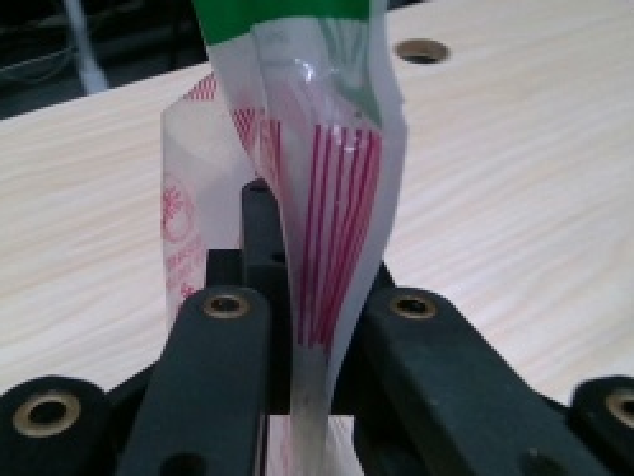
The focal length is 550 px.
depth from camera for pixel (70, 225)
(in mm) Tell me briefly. Roughly 353 mm.
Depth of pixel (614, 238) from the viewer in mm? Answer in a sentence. It's 362 mm away.
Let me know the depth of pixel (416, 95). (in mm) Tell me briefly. 470 mm from the camera.
